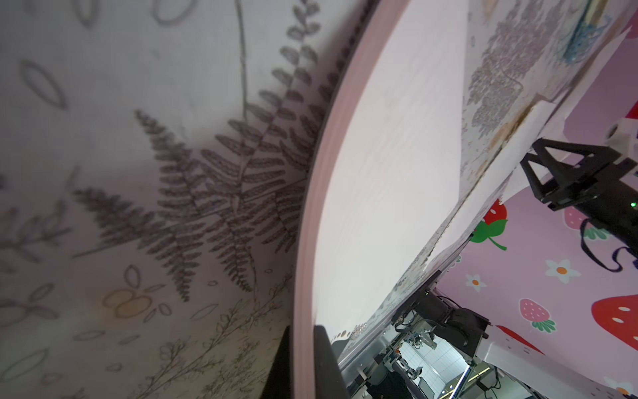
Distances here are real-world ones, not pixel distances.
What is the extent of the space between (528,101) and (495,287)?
2.182 feet

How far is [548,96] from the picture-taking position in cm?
27.7

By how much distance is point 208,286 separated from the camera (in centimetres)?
8.1

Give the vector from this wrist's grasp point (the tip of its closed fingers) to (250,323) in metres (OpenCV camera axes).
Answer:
(-0.031, 0.005, 0.018)

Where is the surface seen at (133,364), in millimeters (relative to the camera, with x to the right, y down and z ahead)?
(-62, 51, 78)

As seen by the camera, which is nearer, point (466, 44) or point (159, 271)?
point (159, 271)

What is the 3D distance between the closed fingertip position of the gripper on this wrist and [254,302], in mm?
30

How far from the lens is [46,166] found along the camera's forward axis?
39mm

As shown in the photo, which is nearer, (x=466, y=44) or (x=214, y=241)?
(x=214, y=241)

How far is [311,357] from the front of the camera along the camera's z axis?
6.9cm

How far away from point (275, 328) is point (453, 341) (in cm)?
55.1

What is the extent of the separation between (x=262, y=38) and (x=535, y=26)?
0.594 ft

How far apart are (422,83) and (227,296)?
0.110 meters

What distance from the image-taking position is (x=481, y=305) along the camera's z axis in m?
0.733

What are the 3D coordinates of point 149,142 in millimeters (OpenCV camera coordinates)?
(-33, -12, 46)

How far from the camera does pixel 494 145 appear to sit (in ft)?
0.770

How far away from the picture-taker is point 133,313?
2.61 inches

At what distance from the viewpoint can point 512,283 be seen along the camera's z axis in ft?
2.132

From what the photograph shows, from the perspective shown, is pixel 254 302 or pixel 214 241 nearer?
pixel 214 241

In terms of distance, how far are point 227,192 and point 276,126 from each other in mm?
22

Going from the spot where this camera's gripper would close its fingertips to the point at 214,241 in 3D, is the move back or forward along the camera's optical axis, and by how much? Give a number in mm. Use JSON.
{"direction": "back", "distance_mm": 24}

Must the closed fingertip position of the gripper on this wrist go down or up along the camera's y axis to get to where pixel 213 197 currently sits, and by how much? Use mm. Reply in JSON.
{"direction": "up", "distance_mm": 53}

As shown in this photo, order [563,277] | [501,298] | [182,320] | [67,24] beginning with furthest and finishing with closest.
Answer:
1. [501,298]
2. [563,277]
3. [182,320]
4. [67,24]

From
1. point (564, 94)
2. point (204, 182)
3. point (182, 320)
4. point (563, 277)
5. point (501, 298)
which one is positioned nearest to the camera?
point (204, 182)

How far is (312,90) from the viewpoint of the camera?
0.204 feet

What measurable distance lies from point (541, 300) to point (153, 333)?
2.909 ft

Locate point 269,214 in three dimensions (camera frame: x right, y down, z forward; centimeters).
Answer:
(-1.5, 0.3, 8.0)
